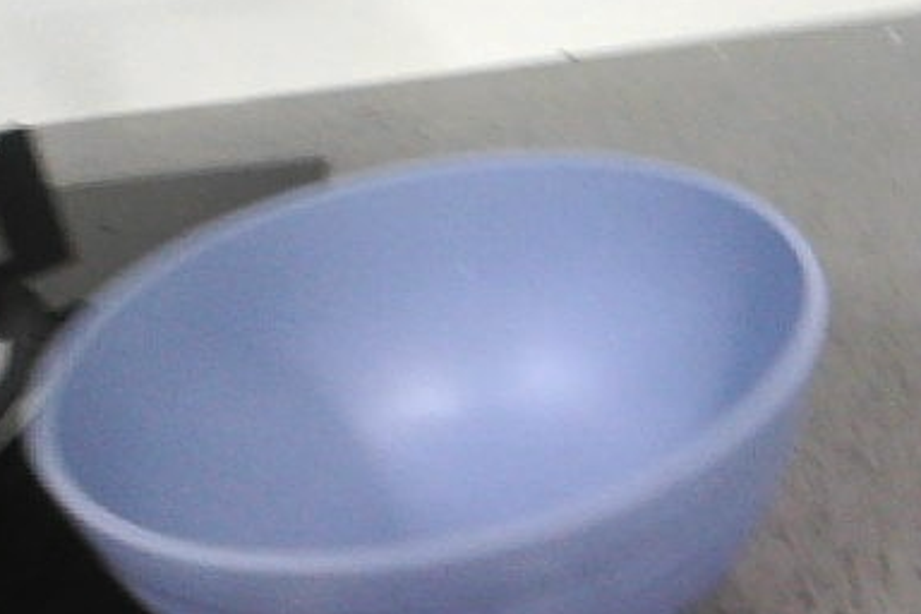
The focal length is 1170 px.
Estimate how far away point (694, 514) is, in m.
0.185
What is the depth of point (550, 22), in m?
0.560
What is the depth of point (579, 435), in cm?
28.5
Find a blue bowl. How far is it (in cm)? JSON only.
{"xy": [404, 428], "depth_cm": 28.5}
